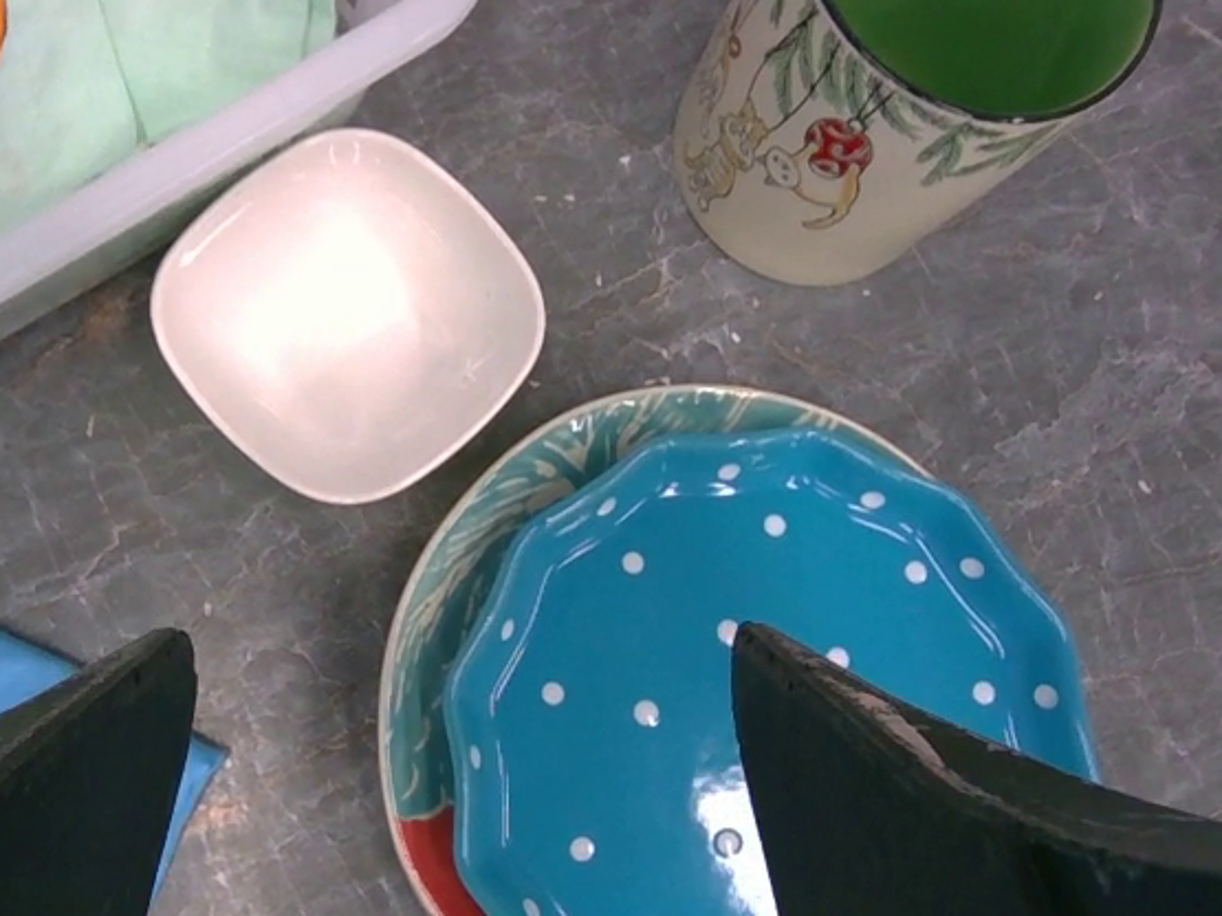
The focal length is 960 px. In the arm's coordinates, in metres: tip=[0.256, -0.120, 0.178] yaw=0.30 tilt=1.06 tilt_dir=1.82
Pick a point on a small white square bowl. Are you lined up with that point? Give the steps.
Small white square bowl: at (348, 309)
Spot straight below the gripper: (414, 676)
Offset right in the picture ≈ -0.022 m
Offset up in the picture ≈ 0.118 m
Picture right, in the arm's axes = (cos(yaw), sin(yaw)) = (cos(0.30), sin(0.30)) = (0.955, 0.296)
Picture up, in the arm's axes = (-sin(yaw), cos(yaw)) = (-0.296, 0.955)
Move = offset right × picture right + offset up × picture up = -0.022 × (0.955, 0.296) + 0.118 × (-0.296, 0.955) = (-0.056, 0.106) m
New position = tip + move = (0.256, -0.120) + (-0.056, 0.106) = (0.200, -0.014) m
Distance to move = √((-0.056)² + 0.106²) = 0.120 m
Lined up (within 0.02 m)? 0.120 ≥ 0.02, so no
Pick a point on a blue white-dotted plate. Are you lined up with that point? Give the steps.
Blue white-dotted plate: at (776, 529)
Spot straight below the gripper: (414, 676)
Offset right in the picture ≈ 0.116 m
Offset up in the picture ≈ 0.046 m
Picture right, in the arm's axes = (cos(yaw), sin(yaw)) = (cos(0.30), sin(0.30)) = (0.955, 0.296)
Picture up, in the arm's axes = (-sin(yaw), cos(yaw)) = (-0.296, 0.955)
Move = offset right × picture right + offset up × picture up = 0.116 × (0.955, 0.296) + 0.046 × (-0.296, 0.955) = (0.097, 0.078) m
New position = tip + move = (0.256, -0.120) + (0.097, 0.078) = (0.353, -0.042) m
Distance to move = √(0.097² + 0.078²) = 0.124 m
Lined up (within 0.02 m)? 0.124 ≥ 0.02, so no
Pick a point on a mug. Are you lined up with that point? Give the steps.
Mug: at (866, 104)
Spot straight below the gripper: (414, 676)
Offset right in the picture ≈ 0.114 m
Offset up in the picture ≈ 0.147 m
Picture right, in the arm's axes = (cos(yaw), sin(yaw)) = (cos(0.30), sin(0.30)) = (0.955, 0.296)
Picture up, in the arm's axes = (-sin(yaw), cos(yaw)) = (-0.296, 0.955)
Move = offset right × picture right + offset up × picture up = 0.114 × (0.955, 0.296) + 0.147 × (-0.296, 0.955) = (0.065, 0.174) m
New position = tip + move = (0.256, -0.120) + (0.065, 0.174) = (0.321, 0.054) m
Distance to move = √(0.065² + 0.174²) = 0.186 m
Lined up (within 0.02 m)? 0.186 ≥ 0.02, so no
